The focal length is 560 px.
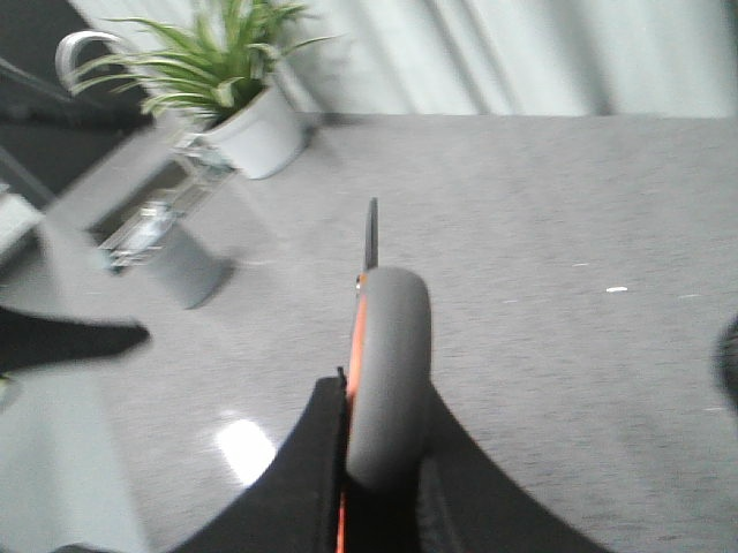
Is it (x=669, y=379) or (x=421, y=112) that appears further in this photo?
(x=421, y=112)

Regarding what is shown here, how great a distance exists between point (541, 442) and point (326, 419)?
13.72 inches

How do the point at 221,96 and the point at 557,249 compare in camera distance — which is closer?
the point at 557,249

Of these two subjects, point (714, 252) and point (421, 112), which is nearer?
point (714, 252)

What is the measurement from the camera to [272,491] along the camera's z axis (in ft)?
0.243

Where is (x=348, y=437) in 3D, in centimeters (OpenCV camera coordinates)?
(-0.4, 2.7, 8.9)

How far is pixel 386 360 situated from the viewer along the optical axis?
0.263ft

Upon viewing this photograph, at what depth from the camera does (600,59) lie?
2.051ft

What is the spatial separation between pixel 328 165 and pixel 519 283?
55.0 centimetres

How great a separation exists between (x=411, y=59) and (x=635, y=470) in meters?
0.634

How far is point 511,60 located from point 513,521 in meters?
0.683

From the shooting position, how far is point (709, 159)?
0.506 m

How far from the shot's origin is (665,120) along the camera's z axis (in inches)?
22.67

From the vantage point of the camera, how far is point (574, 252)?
1.692ft

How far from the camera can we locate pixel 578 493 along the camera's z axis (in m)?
0.364

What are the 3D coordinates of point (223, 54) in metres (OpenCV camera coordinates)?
(-0.256, -0.357, 0.967)

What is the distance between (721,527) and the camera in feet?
1.020
